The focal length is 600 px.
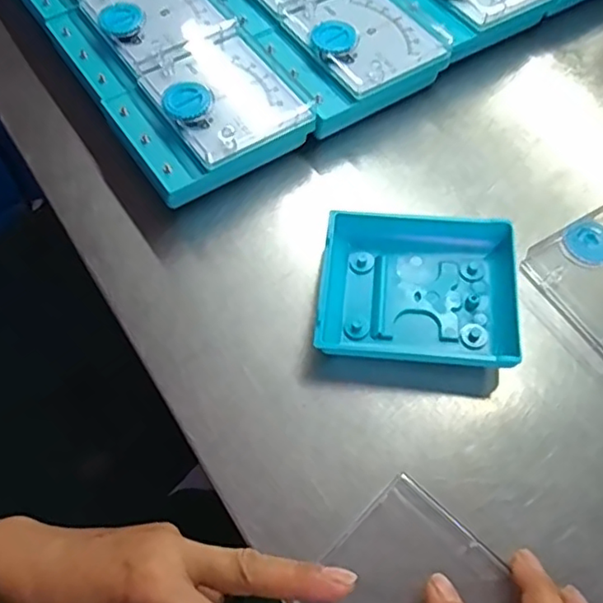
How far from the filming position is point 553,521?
31.0 centimetres

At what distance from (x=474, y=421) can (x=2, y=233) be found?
1.257 metres

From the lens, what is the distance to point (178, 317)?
36.5cm

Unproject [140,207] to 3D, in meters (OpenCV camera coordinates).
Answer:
(-0.108, -0.063, 0.397)

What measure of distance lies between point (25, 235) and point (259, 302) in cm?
117.2

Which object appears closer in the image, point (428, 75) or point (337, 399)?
point (337, 399)

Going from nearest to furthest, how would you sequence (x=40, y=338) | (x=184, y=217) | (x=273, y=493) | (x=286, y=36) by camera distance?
(x=273, y=493) → (x=184, y=217) → (x=286, y=36) → (x=40, y=338)

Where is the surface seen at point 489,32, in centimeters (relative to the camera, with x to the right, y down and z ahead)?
(14.0, -20.0, 45.0)

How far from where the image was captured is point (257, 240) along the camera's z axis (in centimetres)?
39.1

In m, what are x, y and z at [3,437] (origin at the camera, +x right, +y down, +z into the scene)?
(-0.794, 0.364, 1.560)

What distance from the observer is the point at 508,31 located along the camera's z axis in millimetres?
469

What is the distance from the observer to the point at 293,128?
0.398 metres

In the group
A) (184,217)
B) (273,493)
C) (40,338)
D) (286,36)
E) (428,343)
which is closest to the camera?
(273,493)

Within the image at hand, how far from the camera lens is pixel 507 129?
1.444 feet

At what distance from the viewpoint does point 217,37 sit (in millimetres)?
427

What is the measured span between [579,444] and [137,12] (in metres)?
0.405

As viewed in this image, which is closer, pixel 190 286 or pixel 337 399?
pixel 337 399

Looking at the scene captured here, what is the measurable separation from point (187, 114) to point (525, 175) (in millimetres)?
234

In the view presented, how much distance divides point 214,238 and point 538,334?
0.694 ft

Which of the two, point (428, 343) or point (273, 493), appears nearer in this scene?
point (273, 493)

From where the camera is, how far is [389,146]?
433mm

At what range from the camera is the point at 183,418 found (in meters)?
0.333

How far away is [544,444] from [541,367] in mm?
45
